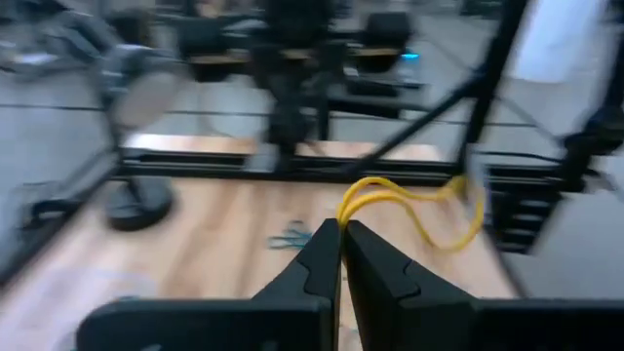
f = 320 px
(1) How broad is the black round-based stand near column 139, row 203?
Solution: 11.2 centimetres
